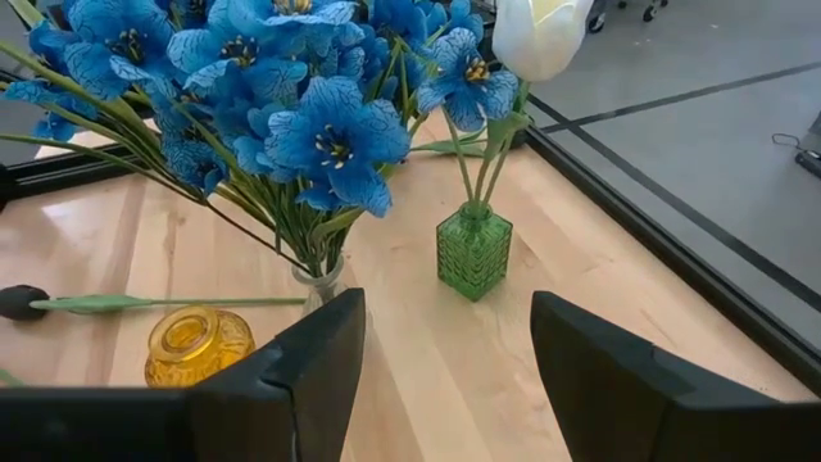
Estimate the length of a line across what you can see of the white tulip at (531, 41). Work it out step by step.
Real span ≈ 3.0 cm
Edges: (493, 41), (580, 41)
Apparent span = 580 − 493 = 87 px
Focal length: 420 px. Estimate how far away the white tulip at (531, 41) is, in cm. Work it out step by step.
Depth = focal length × real span / apparent span = 420 × 3.0 / 87 = 14.5 cm
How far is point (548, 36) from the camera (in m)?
0.136
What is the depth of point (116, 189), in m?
0.587
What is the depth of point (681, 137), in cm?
222.9
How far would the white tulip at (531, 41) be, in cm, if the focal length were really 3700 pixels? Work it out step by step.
Depth = focal length × real span / apparent span = 3700 × 3.0 / 87 = 127.6 cm
